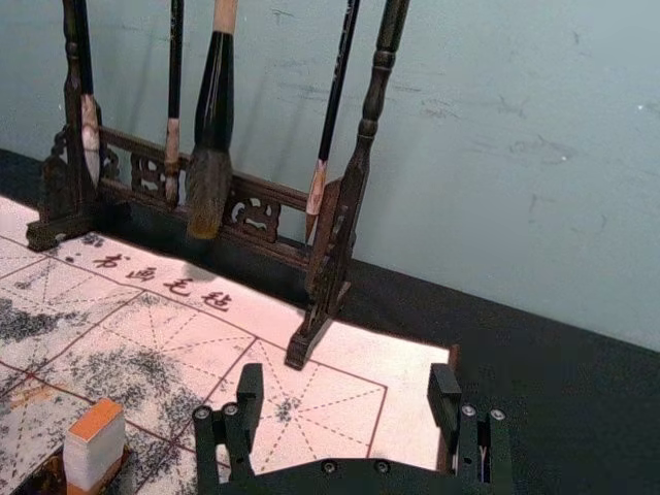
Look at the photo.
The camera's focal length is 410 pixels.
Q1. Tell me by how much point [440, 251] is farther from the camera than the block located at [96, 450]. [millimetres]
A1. Roughly 247 mm.

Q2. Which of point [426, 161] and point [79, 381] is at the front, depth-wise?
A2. Point [79, 381].

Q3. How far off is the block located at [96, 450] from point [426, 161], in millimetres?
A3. Roughly 331 mm.

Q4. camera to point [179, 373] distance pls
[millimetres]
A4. Roughly 260 mm.

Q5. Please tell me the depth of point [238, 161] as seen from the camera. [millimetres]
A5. Roughly 437 mm.

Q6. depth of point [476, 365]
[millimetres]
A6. Roughly 318 mm.

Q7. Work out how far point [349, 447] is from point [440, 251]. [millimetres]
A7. Roughly 230 mm.

